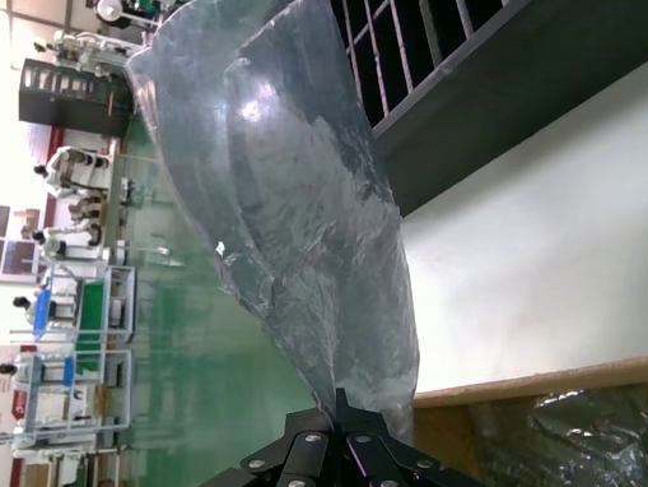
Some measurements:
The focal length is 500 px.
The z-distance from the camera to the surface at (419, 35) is 19.5 inches.
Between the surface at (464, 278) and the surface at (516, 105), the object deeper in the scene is the surface at (464, 278).
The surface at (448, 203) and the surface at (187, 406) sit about 155.4 inches from each other.
